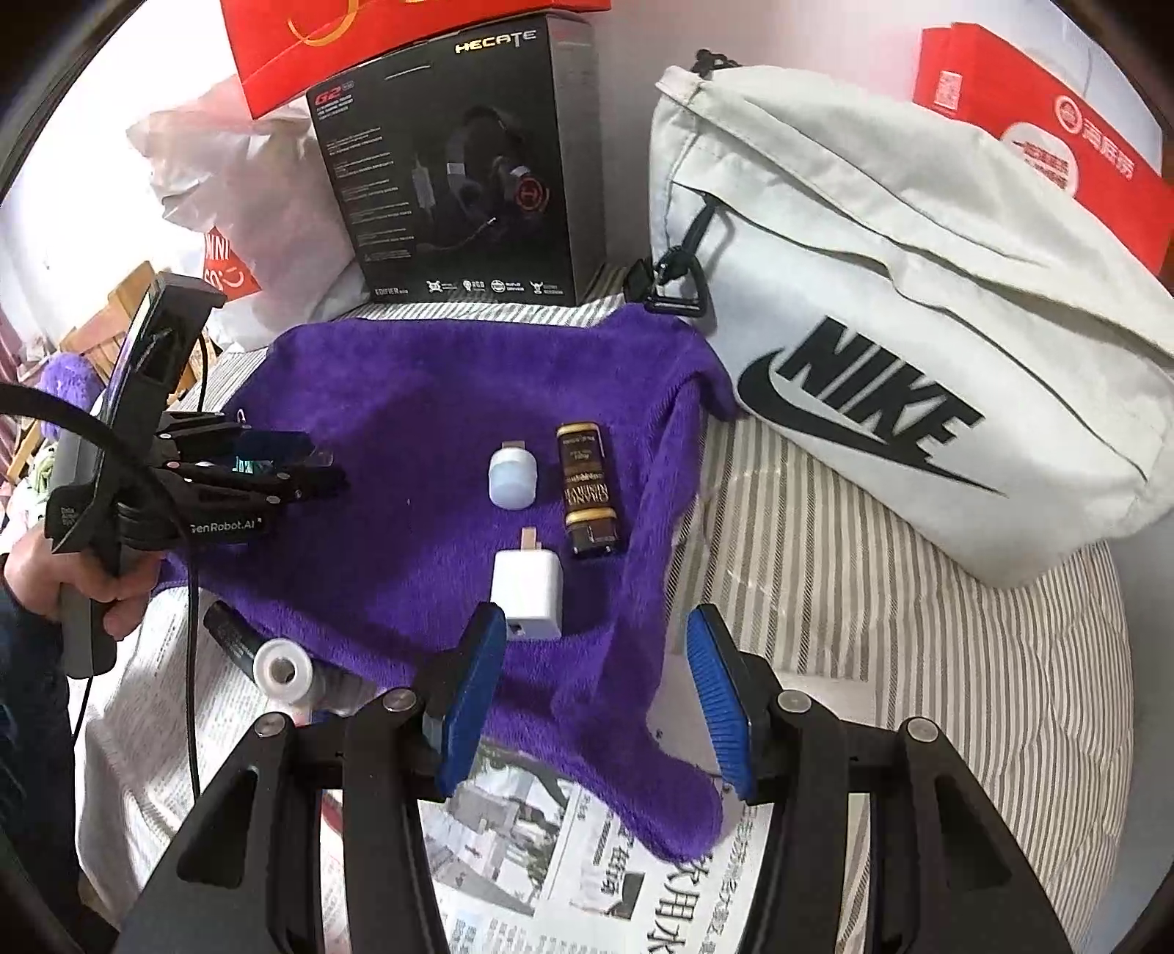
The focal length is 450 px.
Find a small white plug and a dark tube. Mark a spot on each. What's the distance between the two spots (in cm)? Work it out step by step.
Small white plug: pixel (512, 478), depth ≈ 20.7 cm
Dark tube: pixel (588, 489), depth ≈ 21.3 cm
Difference in the image plane ≈ 3.5 cm
Depth difference = 21.3 − 20.7 = 0.6 cm
Straight-line distance = √(difference in the image plane² + depth difference²) = √(3.5² + 0.6²) = 3.6 cm
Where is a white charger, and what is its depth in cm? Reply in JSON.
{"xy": [527, 593], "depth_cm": 16.7}
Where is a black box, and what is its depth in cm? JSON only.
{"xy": [470, 169], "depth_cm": 24.8}
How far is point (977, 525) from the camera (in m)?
0.158
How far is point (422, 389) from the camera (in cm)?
28.0
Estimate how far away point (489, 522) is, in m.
0.217
